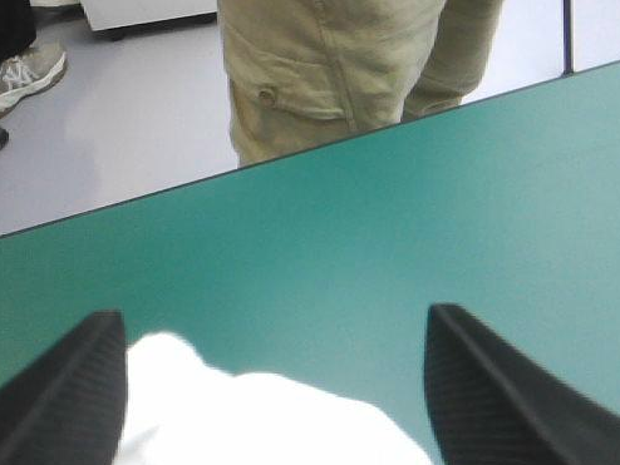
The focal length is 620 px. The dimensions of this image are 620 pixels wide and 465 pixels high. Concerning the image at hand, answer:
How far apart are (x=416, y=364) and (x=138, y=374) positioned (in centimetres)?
12.0

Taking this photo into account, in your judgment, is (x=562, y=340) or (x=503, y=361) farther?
(x=562, y=340)

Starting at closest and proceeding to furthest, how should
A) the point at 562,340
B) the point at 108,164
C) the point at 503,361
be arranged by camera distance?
the point at 503,361
the point at 562,340
the point at 108,164

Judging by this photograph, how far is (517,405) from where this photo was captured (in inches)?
3.33

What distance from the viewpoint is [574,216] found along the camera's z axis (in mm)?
322

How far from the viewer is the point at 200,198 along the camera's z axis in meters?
0.349

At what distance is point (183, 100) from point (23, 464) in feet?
5.745

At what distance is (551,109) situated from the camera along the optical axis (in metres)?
0.368

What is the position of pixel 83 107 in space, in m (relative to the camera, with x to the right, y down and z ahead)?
(-0.666, -0.369, 1.773)

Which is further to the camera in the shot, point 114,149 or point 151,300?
point 114,149

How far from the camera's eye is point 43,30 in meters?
1.974

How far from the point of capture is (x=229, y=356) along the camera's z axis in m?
0.291

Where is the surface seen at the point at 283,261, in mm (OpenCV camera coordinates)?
(-14, 15, 320)

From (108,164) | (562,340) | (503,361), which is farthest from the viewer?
(108,164)

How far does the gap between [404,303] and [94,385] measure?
215 mm

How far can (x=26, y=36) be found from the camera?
67.73 inches

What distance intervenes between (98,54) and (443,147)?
71.38 inches

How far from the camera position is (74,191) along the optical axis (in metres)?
1.577

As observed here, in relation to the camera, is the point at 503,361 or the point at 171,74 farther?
the point at 171,74

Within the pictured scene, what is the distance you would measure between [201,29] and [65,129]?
54.9 cm

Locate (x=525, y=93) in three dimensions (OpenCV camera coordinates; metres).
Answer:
(0.129, -0.084, 0.380)

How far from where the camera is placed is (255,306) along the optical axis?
1.001ft

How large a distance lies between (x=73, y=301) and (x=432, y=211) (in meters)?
0.192
